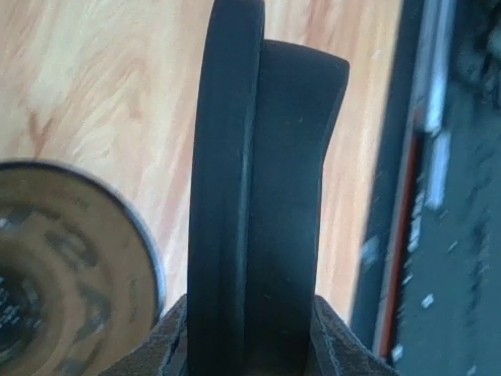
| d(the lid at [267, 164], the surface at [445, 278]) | 35.6 cm |
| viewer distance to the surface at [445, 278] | 43.9 cm |
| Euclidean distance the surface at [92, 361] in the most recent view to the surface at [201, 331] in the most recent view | 16.7 cm |
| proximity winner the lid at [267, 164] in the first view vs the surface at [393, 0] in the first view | the lid at [267, 164] in the first view |
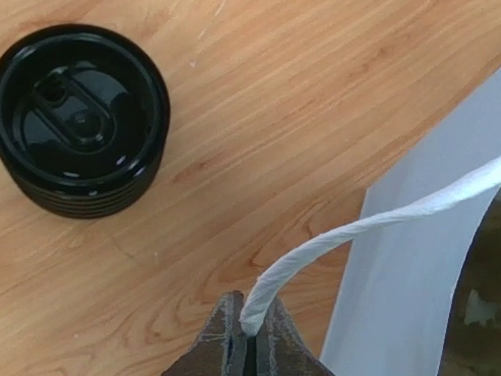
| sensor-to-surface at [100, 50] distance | 34.6 cm |
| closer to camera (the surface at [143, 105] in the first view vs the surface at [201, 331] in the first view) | the surface at [201, 331] in the first view |
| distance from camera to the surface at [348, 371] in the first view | 9.5 cm |
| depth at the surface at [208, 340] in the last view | 11.0 cm |
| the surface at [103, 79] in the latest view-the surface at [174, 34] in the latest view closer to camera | the surface at [103, 79] in the latest view |
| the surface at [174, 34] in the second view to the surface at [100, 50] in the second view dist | 9.4 cm |
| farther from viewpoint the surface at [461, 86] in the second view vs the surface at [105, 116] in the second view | the surface at [461, 86] in the second view |
